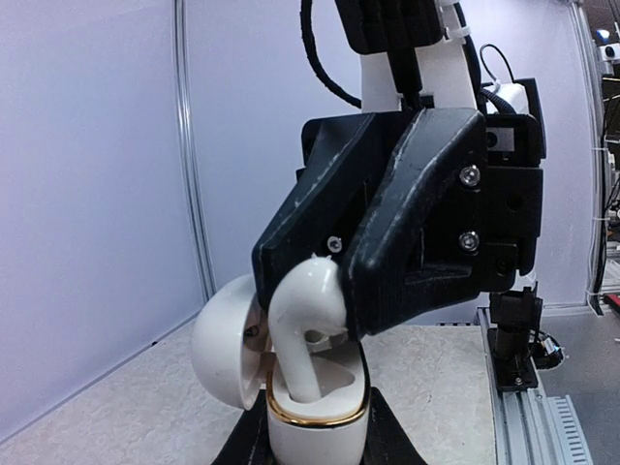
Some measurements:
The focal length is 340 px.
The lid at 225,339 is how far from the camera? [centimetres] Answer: Around 6.6 cm
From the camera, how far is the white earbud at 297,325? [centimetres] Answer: Around 6.2 cm
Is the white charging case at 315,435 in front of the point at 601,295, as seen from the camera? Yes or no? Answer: Yes
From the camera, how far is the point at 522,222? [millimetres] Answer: Around 111 mm
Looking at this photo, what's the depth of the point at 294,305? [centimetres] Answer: Around 6.0 cm
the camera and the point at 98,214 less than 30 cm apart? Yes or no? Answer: No
